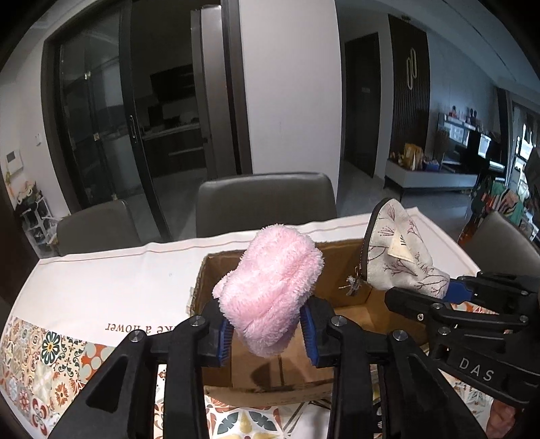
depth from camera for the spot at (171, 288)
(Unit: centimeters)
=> Somewhere near 37.2 centimeters.
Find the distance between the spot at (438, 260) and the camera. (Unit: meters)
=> It's 0.367 meters away.
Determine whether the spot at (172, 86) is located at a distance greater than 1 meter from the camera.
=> Yes
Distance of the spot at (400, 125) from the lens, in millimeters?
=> It's 1843 millimeters away.
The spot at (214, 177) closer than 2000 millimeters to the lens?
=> Yes
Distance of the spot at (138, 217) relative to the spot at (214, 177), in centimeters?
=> About 70.6 centimeters apart.
